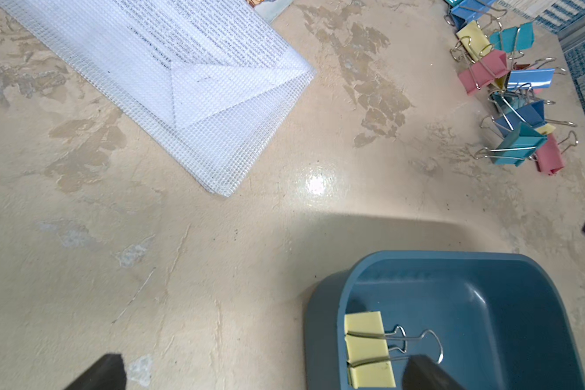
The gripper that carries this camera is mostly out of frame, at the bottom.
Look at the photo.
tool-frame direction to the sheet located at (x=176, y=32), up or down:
Up.
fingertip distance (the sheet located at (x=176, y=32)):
10 inches.
